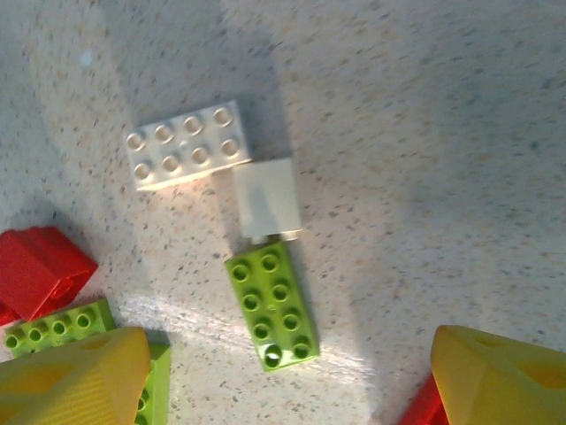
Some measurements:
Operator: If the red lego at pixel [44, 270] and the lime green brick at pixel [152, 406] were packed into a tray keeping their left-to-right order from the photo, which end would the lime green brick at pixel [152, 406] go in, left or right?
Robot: right
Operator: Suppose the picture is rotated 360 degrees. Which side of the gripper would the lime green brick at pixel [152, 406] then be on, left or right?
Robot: left
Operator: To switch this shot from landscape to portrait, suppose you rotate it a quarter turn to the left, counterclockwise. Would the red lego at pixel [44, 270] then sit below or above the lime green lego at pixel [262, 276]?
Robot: below
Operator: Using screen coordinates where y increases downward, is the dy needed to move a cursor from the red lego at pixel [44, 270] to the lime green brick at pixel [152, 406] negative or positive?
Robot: positive
